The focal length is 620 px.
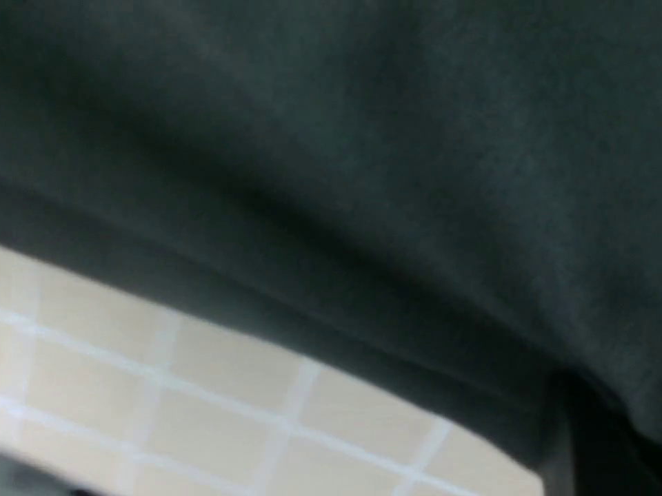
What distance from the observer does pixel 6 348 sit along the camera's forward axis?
22.6 cm

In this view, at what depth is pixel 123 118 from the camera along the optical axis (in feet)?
0.52

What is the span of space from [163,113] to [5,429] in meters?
0.17

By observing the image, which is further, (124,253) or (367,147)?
(124,253)

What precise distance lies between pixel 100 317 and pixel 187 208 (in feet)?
0.21

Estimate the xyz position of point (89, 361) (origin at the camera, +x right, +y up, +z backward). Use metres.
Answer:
(-0.081, -0.038, -0.219)

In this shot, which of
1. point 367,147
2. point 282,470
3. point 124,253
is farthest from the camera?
point 282,470

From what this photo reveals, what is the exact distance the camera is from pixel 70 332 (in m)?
0.21

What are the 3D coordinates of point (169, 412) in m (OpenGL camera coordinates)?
(-0.056, -0.058, -0.223)

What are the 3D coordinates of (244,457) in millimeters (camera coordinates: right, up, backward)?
(-31, -75, -227)

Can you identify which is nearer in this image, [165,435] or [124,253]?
[124,253]

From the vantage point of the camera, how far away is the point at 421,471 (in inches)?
8.23

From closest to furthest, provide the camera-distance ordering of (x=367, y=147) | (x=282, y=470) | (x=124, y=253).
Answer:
1. (x=367, y=147)
2. (x=124, y=253)
3. (x=282, y=470)

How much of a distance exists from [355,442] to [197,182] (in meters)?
0.10

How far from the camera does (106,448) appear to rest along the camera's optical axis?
9.55 inches

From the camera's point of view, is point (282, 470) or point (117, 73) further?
point (282, 470)

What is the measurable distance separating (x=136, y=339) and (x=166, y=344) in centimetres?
1.0

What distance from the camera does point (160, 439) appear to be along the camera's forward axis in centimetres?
23.3

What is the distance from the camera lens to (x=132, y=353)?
212mm

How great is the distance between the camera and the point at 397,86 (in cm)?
12.9

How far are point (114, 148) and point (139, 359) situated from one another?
0.264 feet

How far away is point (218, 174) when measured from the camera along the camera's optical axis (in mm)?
156

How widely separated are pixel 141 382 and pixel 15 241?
2.41 inches
